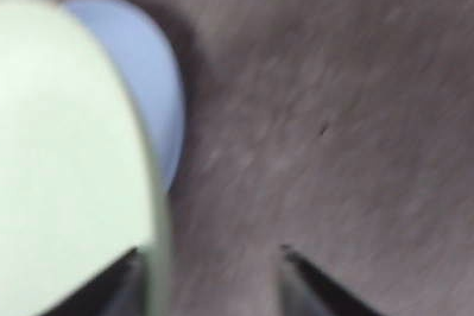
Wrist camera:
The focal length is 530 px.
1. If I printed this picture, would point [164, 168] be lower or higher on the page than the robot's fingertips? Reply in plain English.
Point [164, 168] is higher in the picture.
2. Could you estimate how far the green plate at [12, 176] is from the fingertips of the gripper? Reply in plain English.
The separation between the fingertips and the green plate at [12, 176] measures 9 cm.
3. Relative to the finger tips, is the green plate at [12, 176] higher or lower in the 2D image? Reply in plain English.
The green plate at [12, 176] is higher in the 2D image.
